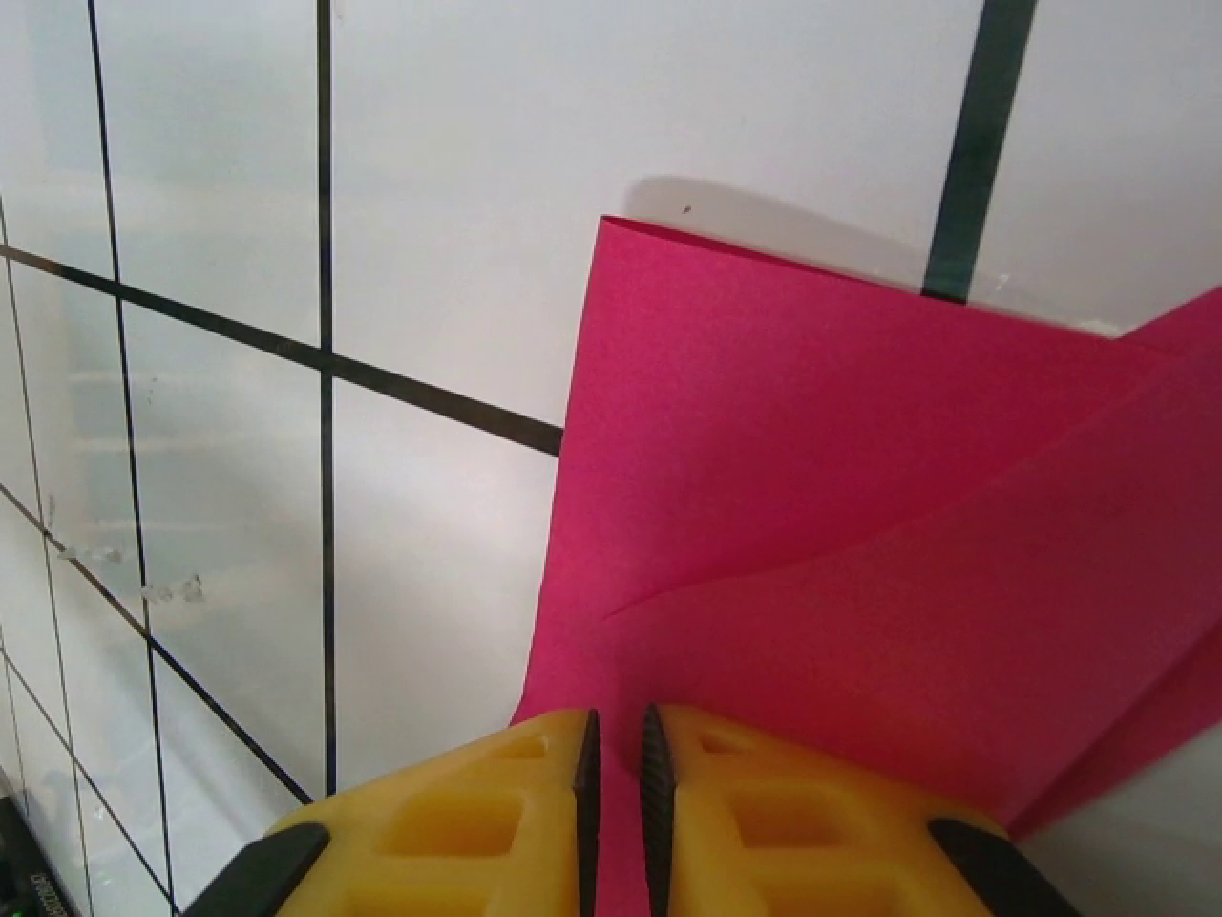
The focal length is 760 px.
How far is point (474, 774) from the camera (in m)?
0.07
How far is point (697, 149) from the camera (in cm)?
7.8
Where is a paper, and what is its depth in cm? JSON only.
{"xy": [898, 530], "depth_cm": 6.9}
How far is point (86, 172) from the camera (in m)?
0.19
